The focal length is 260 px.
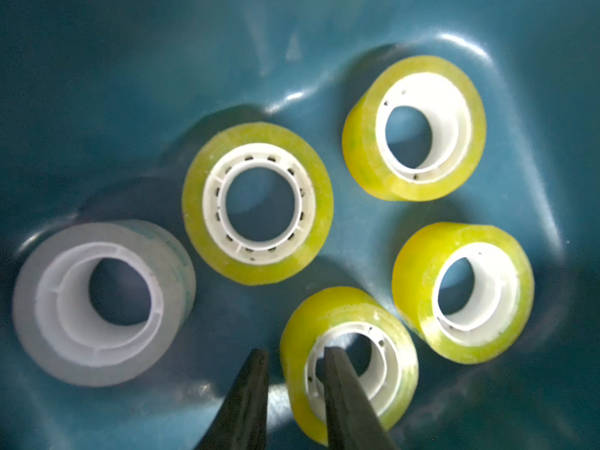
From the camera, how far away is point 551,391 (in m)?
0.101

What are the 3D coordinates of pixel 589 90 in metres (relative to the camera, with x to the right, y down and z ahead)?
(0.101, -0.044, 0.092)

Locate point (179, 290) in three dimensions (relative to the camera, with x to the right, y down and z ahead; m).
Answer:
(-0.039, 0.020, 0.083)

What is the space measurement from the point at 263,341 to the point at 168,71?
9.5 centimetres

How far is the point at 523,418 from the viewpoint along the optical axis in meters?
0.098

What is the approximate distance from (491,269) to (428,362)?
0.045 meters

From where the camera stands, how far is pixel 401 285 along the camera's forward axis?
0.104m

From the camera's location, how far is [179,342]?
0.317ft

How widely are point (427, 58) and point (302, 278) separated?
87 millimetres

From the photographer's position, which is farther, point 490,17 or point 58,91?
point 490,17

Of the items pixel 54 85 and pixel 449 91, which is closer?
pixel 54 85

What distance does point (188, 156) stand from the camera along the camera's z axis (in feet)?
0.300

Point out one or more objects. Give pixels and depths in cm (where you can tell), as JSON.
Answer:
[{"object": "box", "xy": [79, 114], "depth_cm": 7.7}, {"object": "clear grey roll", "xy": [26, 298]}, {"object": "yellow roll", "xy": [338, 303], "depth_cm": 9.4}]

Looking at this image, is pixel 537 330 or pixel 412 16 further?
pixel 537 330

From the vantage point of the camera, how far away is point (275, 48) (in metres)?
0.088

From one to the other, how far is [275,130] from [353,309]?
0.063 m

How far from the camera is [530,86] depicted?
0.105 meters

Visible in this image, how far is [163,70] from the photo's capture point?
3.07 inches
